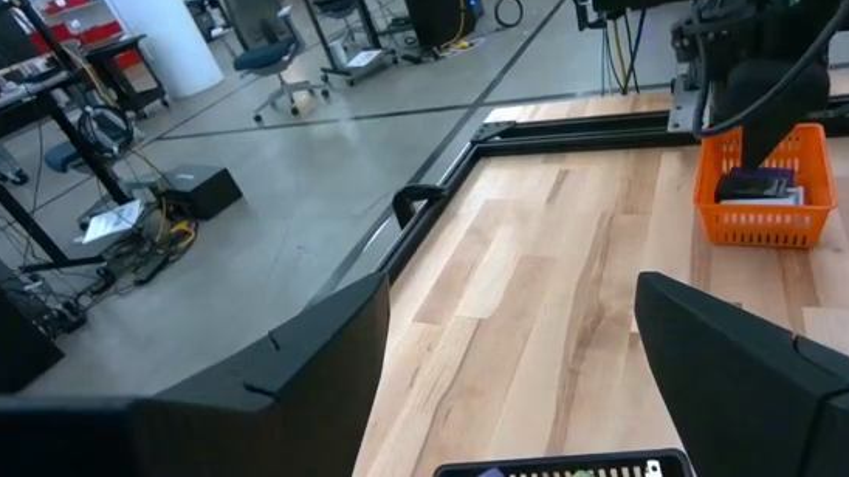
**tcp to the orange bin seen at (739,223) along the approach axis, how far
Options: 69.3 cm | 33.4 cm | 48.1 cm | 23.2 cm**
33.4 cm

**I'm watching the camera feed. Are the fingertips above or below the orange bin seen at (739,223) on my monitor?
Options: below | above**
below

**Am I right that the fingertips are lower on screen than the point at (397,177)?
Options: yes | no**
yes

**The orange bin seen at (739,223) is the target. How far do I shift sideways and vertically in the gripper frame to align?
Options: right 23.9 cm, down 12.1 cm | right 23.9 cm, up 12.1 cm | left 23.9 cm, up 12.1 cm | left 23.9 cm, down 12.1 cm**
right 23.9 cm, down 12.1 cm

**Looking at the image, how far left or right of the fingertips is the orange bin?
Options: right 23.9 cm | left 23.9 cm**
right 23.9 cm

